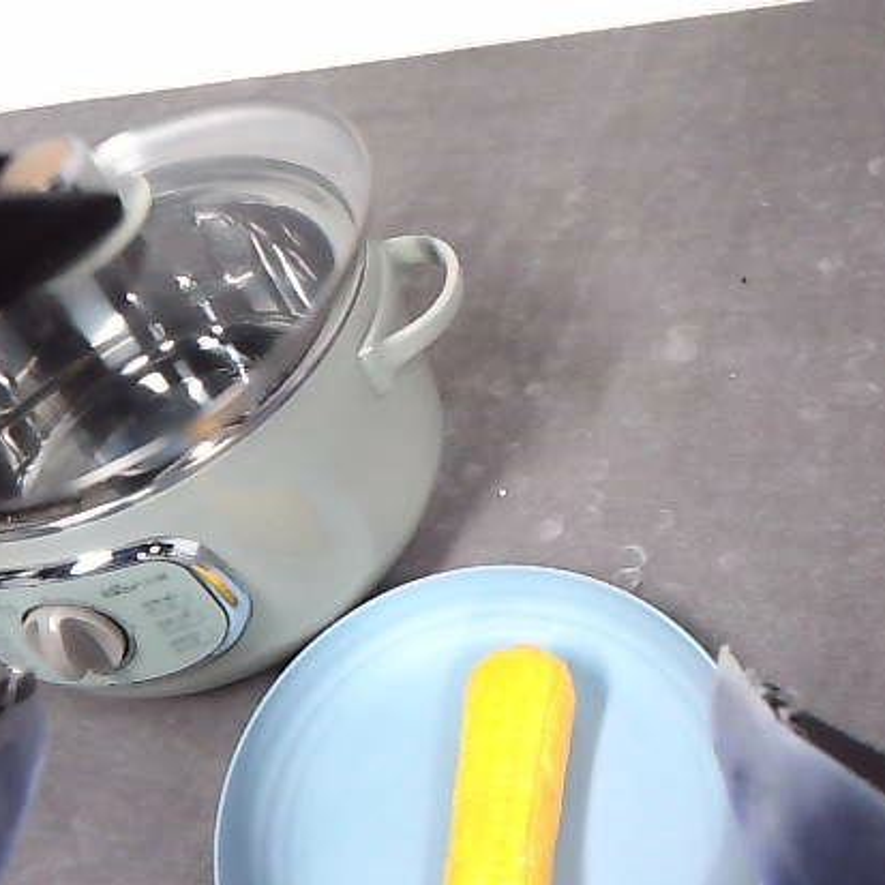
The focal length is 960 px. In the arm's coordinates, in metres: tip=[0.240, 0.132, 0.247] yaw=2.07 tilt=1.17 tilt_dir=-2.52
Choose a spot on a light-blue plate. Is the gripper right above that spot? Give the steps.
Light-blue plate: at (333, 819)
Where the gripper would land: below the image
Gap right in the image ≈ -0.082 m
Gap up in the image ≈ 0.105 m
Image right, in the arm's axes = (cos(yaw), sin(yaw)) = (cos(2.07), sin(2.07)) = (-0.479, 0.878)
Image up, in the arm's axes = (-sin(yaw), cos(yaw)) = (-0.878, -0.479)
Move = gap right × image right + gap up × image up = -0.082 × (-0.479, 0.878) + 0.105 × (-0.878, -0.479) = (-0.053, -0.122) m
Goal = tip + move = (0.240, 0.132) + (-0.053, -0.122) = (0.187, 0.010) m
Distance to move = √((-0.053)² + (-0.122)²) = 0.133 m
Lined up (within 0.02 m)? 0.133 ≥ 0.02, so no
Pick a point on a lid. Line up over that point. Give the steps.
Lid: at (127, 365)
Where the gripper would land: below the image
Gap right in the image ≈ -0.183 m
Gap up in the image ≈ 0.343 m
Image right, in the arm's axes = (cos(yaw), sin(yaw)) = (cos(2.07), sin(2.07)) = (-0.479, 0.878)
Image up, in the arm's axes = (-sin(yaw), cos(yaw)) = (-0.878, -0.479)
Move = gap right × image right + gap up × image up = -0.183 × (-0.479, 0.878) + 0.343 × (-0.878, -0.479) = (-0.213, -0.325) m
Goal = tip + move = (0.240, 0.132) + (-0.213, -0.325) = (0.027, -0.193) m
Distance to move = √((-0.213)² + (-0.325)²) = 0.389 m
Lined up to begin with (within 0.02 m)? 0.389 ≥ 0.02, so no
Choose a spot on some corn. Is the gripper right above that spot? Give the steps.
Corn: at (519, 706)
Where the gripper would land: below the image
Gap right in the image ≈ 0.000 m
Gap up in the image ≈ 0.119 m
Image right, in the arm's axes = (cos(yaw), sin(yaw)) = (cos(2.07), sin(2.07)) = (-0.479, 0.878)
Image up, in the arm's axes = (-sin(yaw), cos(yaw)) = (-0.878, -0.479)
Move = gap right × image right + gap up × image up = 0.000 × (-0.479, 0.878) + 0.119 × (-0.878, -0.479) = (-0.104, -0.057) m
Goal = tip + move = (0.240, 0.132) + (-0.104, -0.057) = (0.136, 0.075) m
Distance to move = √((-0.104)² + (-0.057)²) = 0.119 m
Lined up (within 0.02 m)? 0.119 ≥ 0.02, so no
